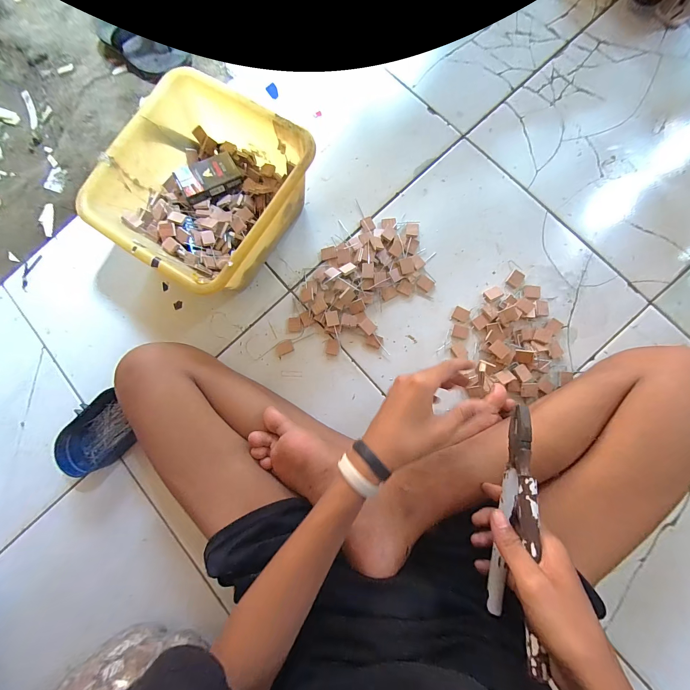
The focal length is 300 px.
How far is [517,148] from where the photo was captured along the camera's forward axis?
1.668ft

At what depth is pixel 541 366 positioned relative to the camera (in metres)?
0.451

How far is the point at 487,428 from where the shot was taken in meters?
0.403

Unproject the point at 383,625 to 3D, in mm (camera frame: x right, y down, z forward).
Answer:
(37, 269, 291)

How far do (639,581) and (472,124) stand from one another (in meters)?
0.738

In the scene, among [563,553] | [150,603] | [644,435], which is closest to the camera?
[563,553]

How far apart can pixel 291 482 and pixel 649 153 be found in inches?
29.45

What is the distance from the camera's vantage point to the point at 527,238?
488mm

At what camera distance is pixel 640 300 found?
1.536 ft

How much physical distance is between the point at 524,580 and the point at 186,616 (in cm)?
47.6

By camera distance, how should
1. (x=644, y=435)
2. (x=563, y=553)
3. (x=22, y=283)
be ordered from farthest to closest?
1. (x=22, y=283)
2. (x=644, y=435)
3. (x=563, y=553)

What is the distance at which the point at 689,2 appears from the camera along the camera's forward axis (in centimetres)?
50.3

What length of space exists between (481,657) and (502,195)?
59.8 centimetres

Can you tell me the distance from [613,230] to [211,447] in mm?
680

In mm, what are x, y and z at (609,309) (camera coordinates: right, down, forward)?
(408, -54, 469)

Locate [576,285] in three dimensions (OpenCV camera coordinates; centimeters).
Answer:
(36.1, -9.4, 47.3)

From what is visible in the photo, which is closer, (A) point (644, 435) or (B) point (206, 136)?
(A) point (644, 435)

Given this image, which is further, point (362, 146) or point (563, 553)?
point (362, 146)

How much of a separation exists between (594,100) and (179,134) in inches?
26.98

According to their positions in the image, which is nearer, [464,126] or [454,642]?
[454,642]

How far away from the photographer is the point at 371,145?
0.531 metres

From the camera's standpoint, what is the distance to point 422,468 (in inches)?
14.41

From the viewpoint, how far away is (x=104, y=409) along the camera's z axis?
0.484 m
